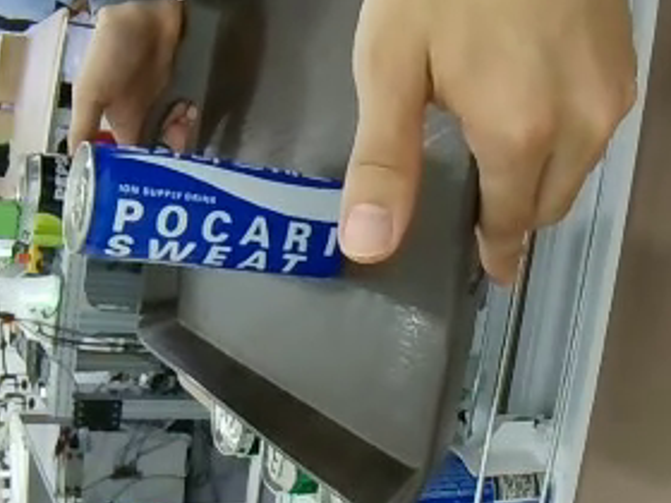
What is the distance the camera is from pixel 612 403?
1.563 ft

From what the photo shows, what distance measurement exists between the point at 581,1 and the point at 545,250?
0.26m

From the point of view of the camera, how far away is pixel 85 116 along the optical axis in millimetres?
604

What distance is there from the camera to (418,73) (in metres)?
0.30

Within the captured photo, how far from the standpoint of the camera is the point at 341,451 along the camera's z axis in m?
0.42

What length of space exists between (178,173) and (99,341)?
2.65 m

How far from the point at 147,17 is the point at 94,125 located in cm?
8.6

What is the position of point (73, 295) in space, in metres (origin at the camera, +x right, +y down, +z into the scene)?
(-0.780, 0.117, 2.511)

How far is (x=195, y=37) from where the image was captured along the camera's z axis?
65.6 centimetres

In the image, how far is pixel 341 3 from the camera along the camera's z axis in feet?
1.60

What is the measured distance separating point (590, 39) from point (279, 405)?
28.5 centimetres

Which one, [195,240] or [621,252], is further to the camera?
[621,252]

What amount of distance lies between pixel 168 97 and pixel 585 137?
42.2 centimetres

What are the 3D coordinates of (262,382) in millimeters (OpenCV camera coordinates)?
(-45, 79, 528)

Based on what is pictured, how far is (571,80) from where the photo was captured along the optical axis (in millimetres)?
290

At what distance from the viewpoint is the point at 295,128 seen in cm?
51.8

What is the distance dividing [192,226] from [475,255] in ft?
0.42

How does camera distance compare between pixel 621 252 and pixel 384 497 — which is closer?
pixel 384 497

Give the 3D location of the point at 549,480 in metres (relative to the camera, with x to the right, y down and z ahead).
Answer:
(0.127, 0.135, 0.492)

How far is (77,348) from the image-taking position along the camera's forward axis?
2725 mm
